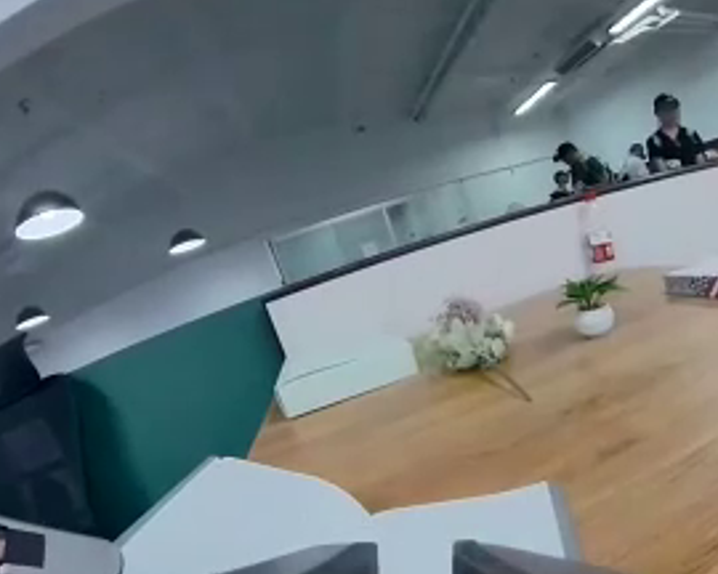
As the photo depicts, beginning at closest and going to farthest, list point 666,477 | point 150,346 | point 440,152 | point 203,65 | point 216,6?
1. point 666,477
2. point 150,346
3. point 216,6
4. point 203,65
5. point 440,152

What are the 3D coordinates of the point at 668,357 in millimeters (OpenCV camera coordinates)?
(351, 71, 375)

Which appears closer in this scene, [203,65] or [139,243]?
[203,65]

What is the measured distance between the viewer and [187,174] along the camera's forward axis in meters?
5.21

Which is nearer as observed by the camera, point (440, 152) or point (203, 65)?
point (203, 65)

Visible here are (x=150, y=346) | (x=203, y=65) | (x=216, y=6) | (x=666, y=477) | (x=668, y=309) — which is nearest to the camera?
(x=666, y=477)

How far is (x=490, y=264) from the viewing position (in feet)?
3.31

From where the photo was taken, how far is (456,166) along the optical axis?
571.8 centimetres

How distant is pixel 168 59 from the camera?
3.33 metres

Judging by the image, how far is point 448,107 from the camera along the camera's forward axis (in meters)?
5.72

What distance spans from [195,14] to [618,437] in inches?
152.26

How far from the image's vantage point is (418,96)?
5.40 meters

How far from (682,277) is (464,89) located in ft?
18.80

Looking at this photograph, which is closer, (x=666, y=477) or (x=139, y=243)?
(x=666, y=477)

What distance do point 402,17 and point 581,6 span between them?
2075 mm

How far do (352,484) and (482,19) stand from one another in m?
4.79

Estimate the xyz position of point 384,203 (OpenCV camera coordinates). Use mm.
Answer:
(338, -1165, 5603)

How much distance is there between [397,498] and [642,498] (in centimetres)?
19.7

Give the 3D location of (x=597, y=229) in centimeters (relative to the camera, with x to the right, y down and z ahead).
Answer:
(64.9, -17.5, 100.5)

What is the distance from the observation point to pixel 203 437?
1.01 meters

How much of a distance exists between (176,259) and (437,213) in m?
3.54

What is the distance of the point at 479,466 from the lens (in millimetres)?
319

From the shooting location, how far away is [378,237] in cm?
563.1
